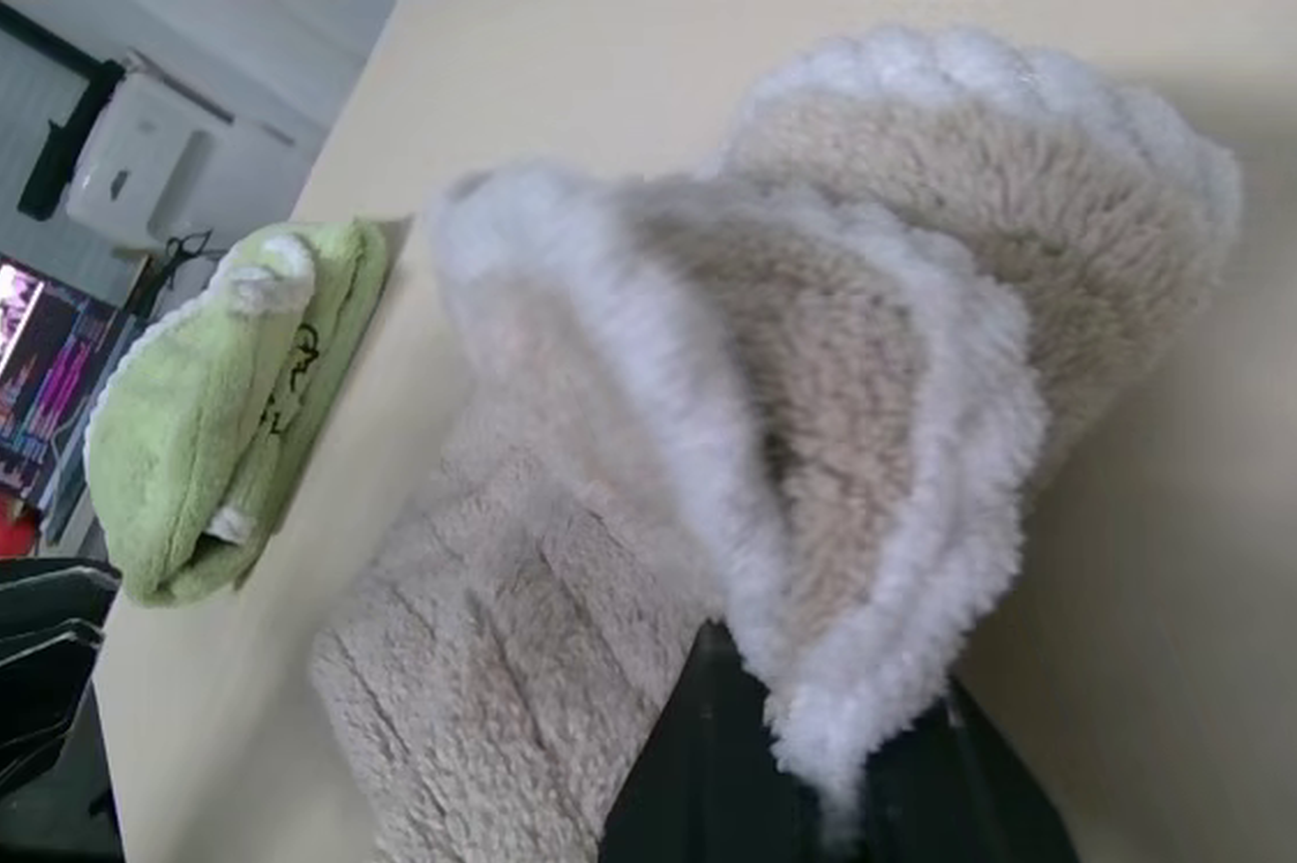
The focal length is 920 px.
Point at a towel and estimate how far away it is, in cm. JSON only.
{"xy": [206, 416], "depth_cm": 32.7}
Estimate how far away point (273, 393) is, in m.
0.335
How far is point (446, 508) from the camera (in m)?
0.127
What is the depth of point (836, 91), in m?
0.095
